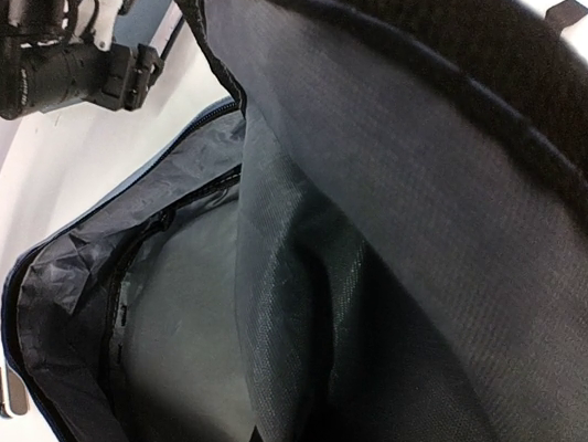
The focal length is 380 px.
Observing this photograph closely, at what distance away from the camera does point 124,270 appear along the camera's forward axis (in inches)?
11.46

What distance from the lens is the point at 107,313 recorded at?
0.280m

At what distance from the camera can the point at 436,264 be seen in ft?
0.243

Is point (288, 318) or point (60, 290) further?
point (60, 290)

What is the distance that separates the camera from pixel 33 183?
0.460 m

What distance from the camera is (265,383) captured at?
0.079 m

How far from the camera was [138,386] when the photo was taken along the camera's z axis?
252 mm

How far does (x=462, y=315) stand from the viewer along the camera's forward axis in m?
0.074

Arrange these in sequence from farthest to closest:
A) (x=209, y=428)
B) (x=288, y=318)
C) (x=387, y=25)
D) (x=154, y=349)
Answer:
(x=154, y=349) > (x=209, y=428) > (x=288, y=318) > (x=387, y=25)

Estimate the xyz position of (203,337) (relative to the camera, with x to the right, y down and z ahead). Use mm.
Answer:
(-62, 79, 245)

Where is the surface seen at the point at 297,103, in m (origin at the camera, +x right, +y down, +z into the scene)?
(0.001, -0.026, 0.083)

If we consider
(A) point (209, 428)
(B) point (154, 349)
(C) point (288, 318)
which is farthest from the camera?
(B) point (154, 349)

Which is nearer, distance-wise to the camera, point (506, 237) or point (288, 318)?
point (506, 237)

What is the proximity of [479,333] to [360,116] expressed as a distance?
0.052 m

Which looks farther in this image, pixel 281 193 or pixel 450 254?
pixel 281 193

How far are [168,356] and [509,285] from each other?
0.243 metres

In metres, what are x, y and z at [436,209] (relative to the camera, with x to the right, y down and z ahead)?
(0.027, -0.002, 0.070)

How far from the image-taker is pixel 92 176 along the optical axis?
0.404 meters

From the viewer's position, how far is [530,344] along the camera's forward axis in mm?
65

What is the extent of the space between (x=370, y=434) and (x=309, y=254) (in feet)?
0.191

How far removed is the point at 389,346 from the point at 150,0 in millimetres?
536

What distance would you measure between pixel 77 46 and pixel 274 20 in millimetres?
296
